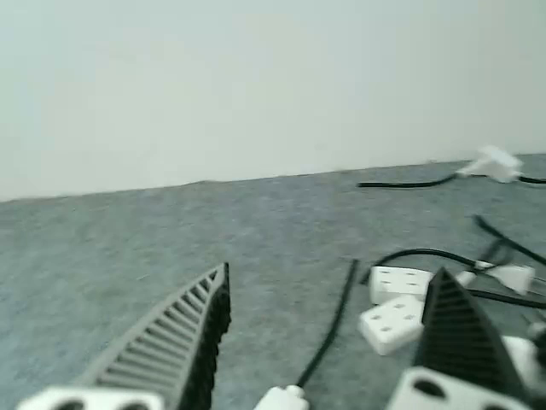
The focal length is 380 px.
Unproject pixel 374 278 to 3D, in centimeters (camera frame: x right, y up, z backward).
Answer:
(8.9, -6.3, -33.1)

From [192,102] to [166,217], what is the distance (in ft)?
0.465

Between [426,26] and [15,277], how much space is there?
51.4 cm

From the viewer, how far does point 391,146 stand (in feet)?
1.653

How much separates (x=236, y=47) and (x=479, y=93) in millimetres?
297

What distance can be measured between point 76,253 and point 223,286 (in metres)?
0.374

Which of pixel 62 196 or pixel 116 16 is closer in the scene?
pixel 116 16

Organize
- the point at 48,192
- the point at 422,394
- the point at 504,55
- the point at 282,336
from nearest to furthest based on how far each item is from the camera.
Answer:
1. the point at 422,394
2. the point at 282,336
3. the point at 504,55
4. the point at 48,192

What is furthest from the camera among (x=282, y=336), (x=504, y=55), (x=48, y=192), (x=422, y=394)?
(x=48, y=192)

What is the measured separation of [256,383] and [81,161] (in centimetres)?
36.8

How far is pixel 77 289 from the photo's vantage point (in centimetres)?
38.1

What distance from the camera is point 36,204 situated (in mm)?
521

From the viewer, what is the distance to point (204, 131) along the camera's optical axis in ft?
1.584

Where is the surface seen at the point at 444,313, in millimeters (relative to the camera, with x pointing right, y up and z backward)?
(43, -27, -97)

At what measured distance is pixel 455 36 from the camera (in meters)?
0.431

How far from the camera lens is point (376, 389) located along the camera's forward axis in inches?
10.66

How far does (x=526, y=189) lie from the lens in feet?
1.474

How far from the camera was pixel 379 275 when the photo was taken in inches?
13.07

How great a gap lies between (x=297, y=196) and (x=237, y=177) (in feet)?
0.303

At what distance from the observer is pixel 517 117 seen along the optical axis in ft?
1.607

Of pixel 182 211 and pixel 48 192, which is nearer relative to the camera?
pixel 182 211

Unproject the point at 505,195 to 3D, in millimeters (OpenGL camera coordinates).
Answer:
(268, 12, -444)

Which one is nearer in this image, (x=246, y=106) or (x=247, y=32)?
(x=247, y=32)
